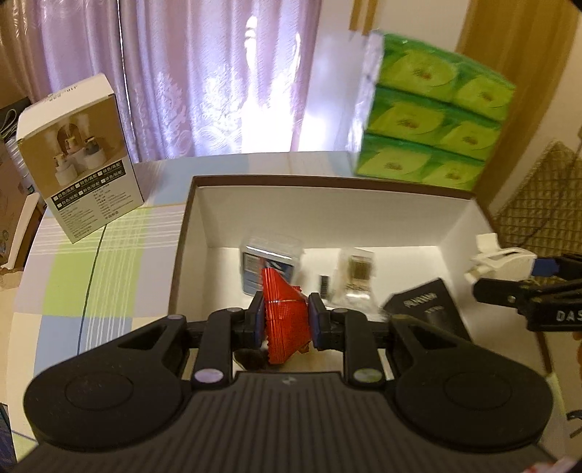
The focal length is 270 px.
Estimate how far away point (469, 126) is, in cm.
36.4
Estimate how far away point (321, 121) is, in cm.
123.9
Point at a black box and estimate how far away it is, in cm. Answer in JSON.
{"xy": [425, 309], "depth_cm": 26.1}
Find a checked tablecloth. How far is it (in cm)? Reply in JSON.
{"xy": [91, 269], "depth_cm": 28.8}
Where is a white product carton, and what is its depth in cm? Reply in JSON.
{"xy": [78, 156], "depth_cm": 24.1}
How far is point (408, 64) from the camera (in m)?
0.308
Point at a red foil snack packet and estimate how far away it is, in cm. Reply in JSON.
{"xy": [283, 312], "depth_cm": 12.8}
